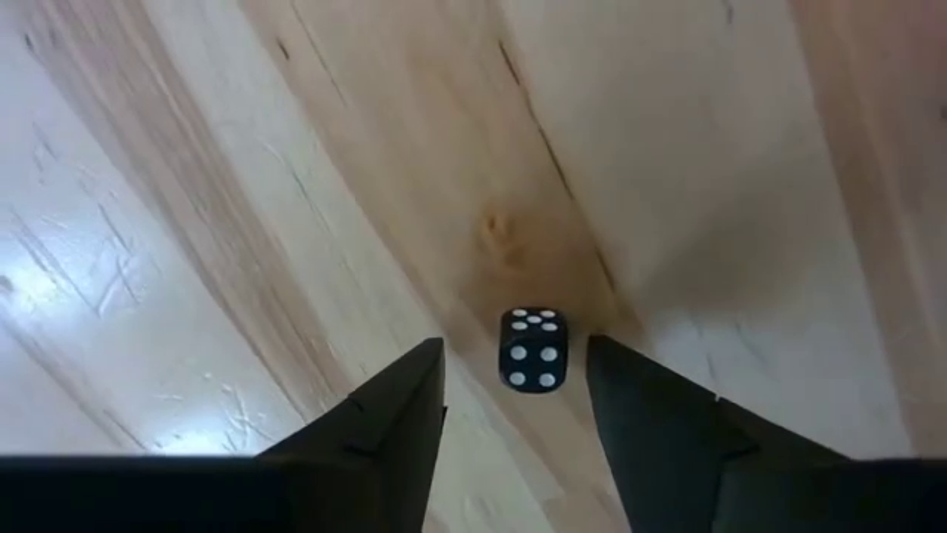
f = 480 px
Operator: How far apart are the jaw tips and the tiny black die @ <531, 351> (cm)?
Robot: Roughly 1.7 cm
